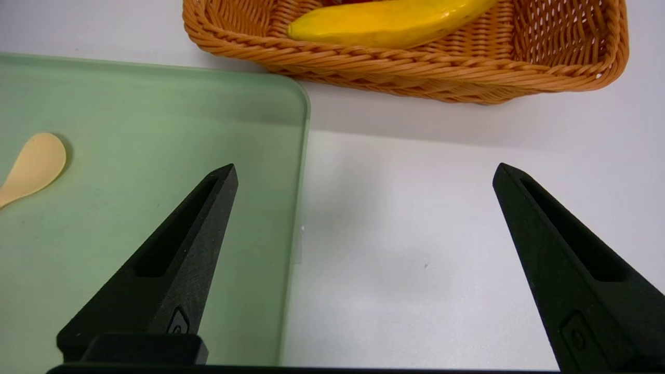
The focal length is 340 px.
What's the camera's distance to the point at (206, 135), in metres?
0.289 m
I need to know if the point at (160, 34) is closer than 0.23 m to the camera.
no
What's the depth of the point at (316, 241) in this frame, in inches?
10.6 in
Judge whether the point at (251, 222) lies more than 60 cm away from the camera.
no
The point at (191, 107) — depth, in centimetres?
29.6 cm
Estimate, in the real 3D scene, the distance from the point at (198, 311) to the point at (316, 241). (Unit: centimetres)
18.6 cm
